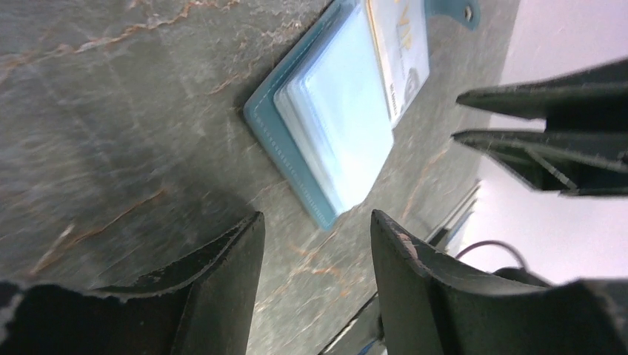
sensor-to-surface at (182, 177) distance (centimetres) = 11.5
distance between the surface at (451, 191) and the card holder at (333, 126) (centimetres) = 35.7
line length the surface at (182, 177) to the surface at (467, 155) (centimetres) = 45.4
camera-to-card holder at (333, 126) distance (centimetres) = 15.4
